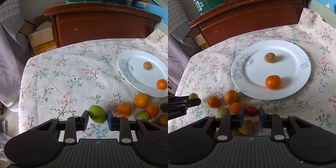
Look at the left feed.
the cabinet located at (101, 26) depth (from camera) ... 30.2 cm
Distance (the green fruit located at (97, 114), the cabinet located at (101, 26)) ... 31.6 cm
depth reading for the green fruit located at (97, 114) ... 14.0 cm
